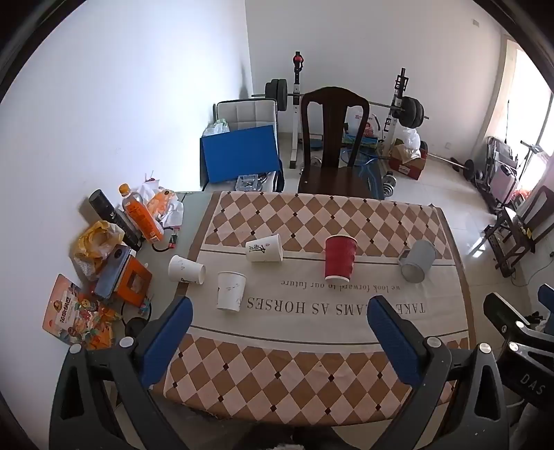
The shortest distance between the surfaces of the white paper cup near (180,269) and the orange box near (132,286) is 3.2 in.
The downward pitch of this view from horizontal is 51 deg.
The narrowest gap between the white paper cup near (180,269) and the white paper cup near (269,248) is 4.6 in.
